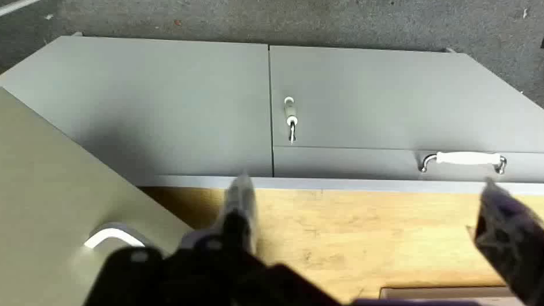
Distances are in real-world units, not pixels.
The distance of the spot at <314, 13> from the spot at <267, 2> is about 0.15m.
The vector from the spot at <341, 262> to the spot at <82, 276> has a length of 0.43m.
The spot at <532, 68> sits 1.46m from the camera.
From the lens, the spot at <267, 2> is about 1.32m away.
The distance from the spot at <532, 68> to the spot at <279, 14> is 0.89m.
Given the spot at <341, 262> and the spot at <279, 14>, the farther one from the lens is the spot at <279, 14>.
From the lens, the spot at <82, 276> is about 0.32m away.
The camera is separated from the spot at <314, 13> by 1.34m.
